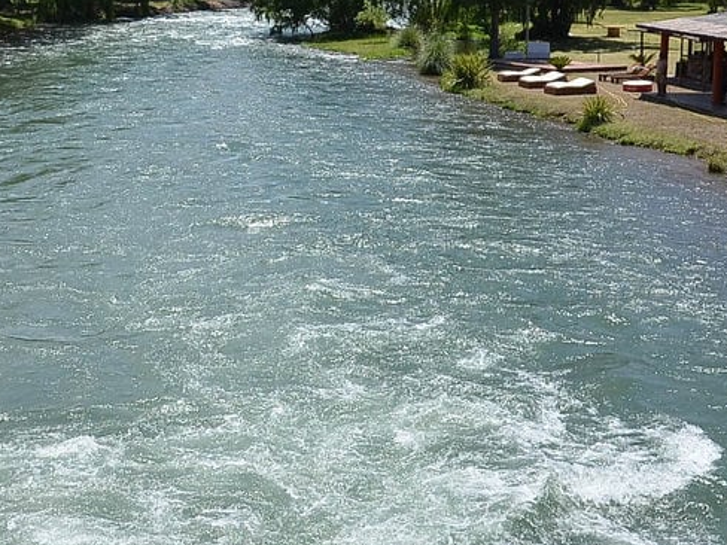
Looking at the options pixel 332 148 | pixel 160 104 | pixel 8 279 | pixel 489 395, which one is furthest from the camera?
pixel 160 104

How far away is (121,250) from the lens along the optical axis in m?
26.8

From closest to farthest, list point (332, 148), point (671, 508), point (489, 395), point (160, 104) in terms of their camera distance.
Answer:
point (671, 508), point (489, 395), point (332, 148), point (160, 104)

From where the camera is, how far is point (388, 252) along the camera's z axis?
2740 centimetres

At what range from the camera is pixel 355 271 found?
25.8 metres

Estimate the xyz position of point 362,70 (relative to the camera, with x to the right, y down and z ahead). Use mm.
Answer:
(-64, -9711, 61259)

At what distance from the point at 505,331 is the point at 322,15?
186 ft

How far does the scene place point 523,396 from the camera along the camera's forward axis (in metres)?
19.7

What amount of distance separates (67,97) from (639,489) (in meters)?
36.6

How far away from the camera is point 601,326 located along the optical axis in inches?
903

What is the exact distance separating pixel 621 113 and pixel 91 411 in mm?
31091

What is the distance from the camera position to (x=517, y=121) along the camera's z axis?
45.9 metres

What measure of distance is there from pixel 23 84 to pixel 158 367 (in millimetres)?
36146

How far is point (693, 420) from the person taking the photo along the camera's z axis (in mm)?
19197

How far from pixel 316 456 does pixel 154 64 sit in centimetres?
4541

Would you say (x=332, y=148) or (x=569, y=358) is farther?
(x=332, y=148)

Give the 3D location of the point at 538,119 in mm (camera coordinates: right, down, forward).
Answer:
(6163, -5475, 46188)

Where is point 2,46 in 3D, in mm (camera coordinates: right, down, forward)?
(-19866, -12397, 68185)

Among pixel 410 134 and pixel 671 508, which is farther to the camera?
pixel 410 134

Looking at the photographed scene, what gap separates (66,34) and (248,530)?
64722mm

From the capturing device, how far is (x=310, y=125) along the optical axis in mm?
43210

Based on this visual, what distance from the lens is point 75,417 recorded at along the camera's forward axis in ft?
60.4
